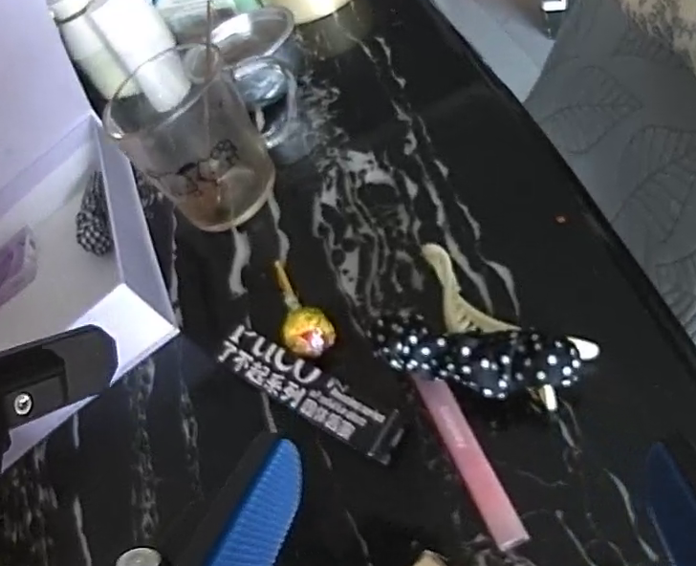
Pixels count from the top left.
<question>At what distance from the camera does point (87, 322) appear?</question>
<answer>About 13.3 in.</answer>
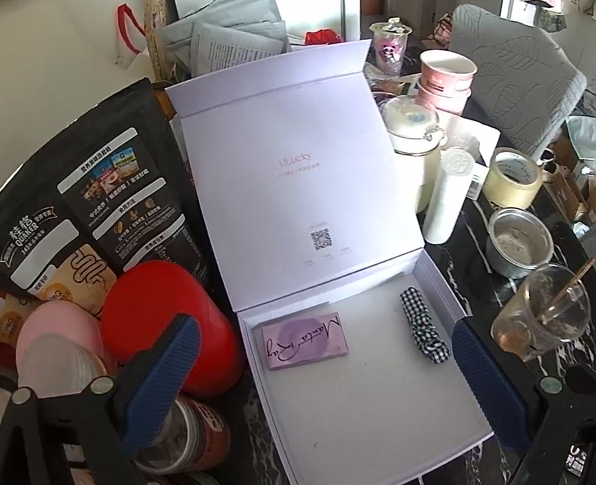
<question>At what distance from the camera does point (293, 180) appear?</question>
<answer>About 13.4 in.</answer>
